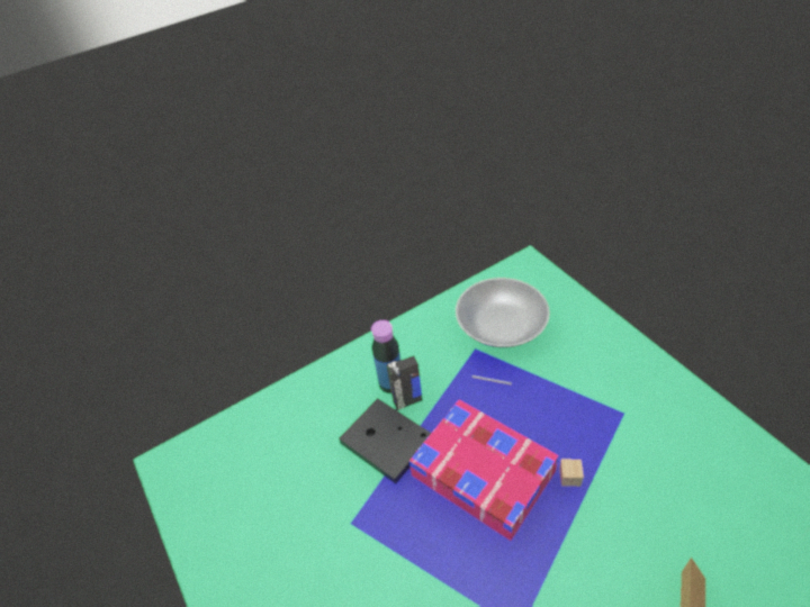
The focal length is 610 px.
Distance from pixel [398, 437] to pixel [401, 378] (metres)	0.09 m
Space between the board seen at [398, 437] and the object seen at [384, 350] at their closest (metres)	0.02 m
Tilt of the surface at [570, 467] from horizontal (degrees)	0°
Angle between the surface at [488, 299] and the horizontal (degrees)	35°
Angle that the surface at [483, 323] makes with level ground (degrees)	1°
